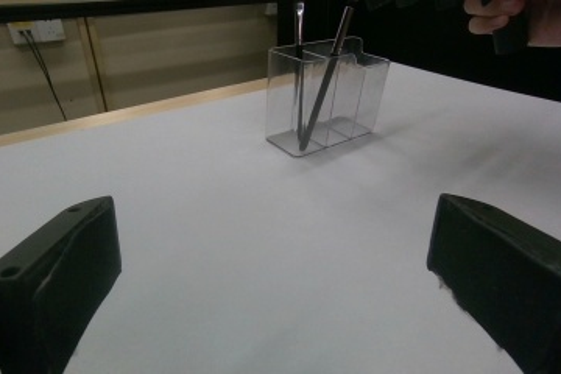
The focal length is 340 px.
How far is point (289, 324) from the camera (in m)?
0.197
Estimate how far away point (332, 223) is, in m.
0.272
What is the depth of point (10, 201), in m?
0.293
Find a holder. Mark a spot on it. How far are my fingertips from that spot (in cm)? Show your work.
Where the fingertips would meet: at (269, 209), depth ~ 11.4 cm
Holder: at (326, 89), depth ~ 32.9 cm
Ahead = object depth - fingertip depth = 32.9 - 11.4 = 21.5 cm
Right of the fingertips ~ 7.4 cm
Down from the fingertips ~ -10.3 cm
Straight-line distance = sqrt(ahead**2 + right**2 + down**2) = sqrt(21.5**2 + 7.4**2 + (-10.3)**2) = 25.0 cm
